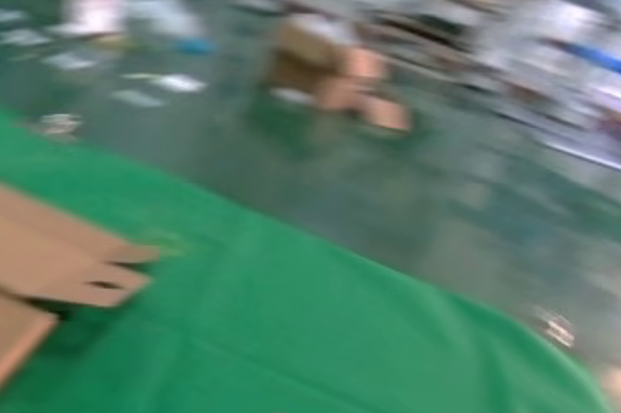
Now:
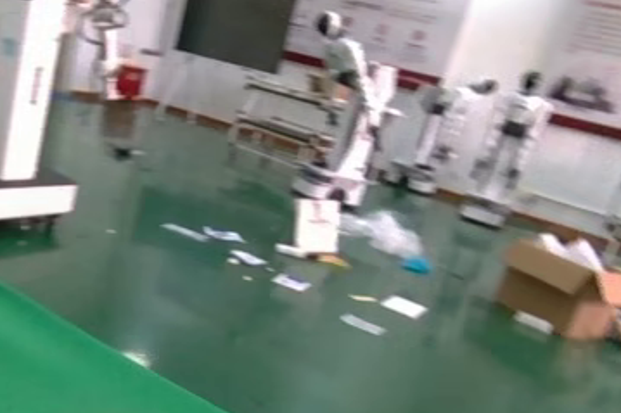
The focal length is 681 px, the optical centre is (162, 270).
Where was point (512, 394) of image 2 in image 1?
[271, 157]
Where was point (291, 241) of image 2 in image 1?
[71, 20]
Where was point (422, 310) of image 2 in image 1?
[199, 86]
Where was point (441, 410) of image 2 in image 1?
[209, 170]
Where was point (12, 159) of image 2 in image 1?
out of view
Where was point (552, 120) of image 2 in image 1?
out of view
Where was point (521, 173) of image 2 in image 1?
out of view
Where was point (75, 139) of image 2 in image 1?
out of view
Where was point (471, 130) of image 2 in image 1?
out of view
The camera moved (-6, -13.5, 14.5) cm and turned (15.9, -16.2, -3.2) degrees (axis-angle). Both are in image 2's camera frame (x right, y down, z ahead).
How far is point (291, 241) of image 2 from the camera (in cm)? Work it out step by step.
Match in image 1: (71, 20)
Lens distortion: small
Corrected for the turn = (71, 20) rotated by (-15.9, 16.2, 3.2) degrees = (274, 221)
Disparity in y = 221 - 241 = -20 px
Pixels from centre = 221 - 270 = -49 px
Depth = (focal length * move down - pixels from centre * move ahead) / disparity = (681 * (-13.5) - (-49) * 14.5) / (-20) = (-9193.5 - (-710.5)) / (-20) = -8483 / (-20) = 424.1 cm
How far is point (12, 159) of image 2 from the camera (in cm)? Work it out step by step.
Match in image 1: out of view, so can't triangulate
Depth ≈ 305.2 cm
